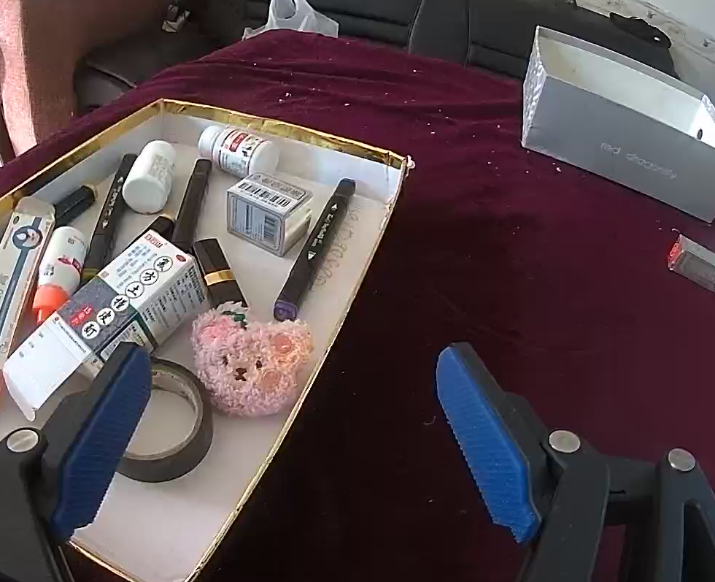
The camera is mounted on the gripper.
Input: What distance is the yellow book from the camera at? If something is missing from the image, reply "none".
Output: none
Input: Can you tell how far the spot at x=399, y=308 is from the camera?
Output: about 10.8in
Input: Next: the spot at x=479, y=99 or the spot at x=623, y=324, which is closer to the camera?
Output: the spot at x=623, y=324
